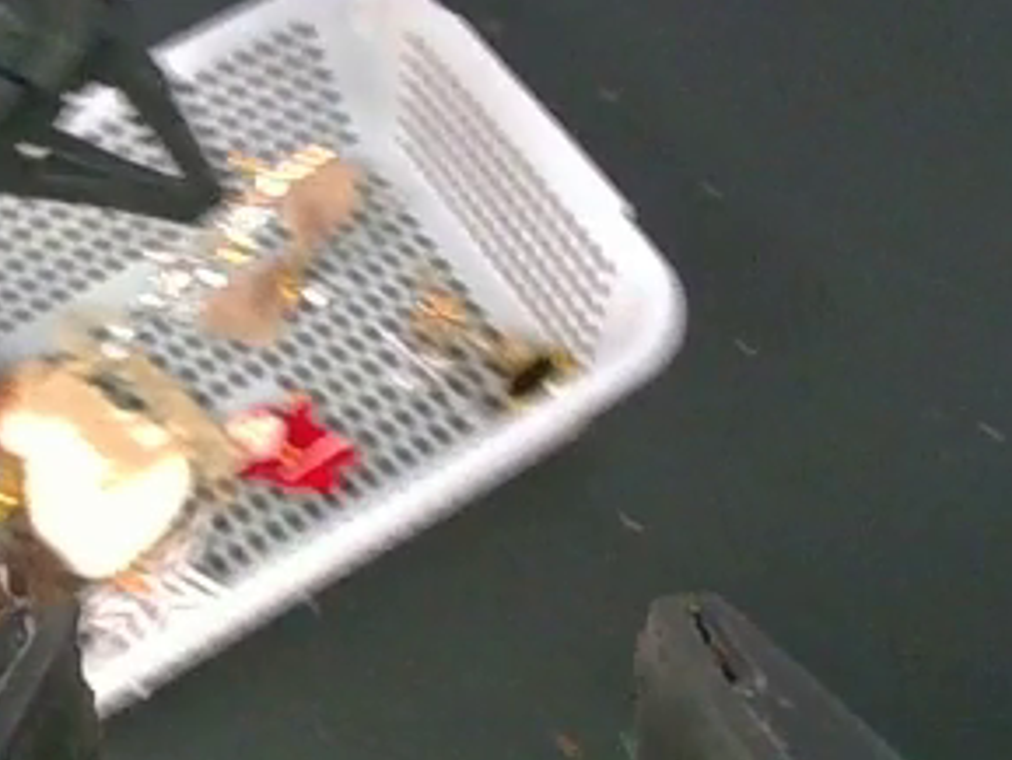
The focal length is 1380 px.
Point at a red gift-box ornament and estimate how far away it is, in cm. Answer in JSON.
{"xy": [295, 457], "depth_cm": 61.1}
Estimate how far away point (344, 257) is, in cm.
68.5
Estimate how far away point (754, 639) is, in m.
0.082
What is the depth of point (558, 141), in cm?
57.6
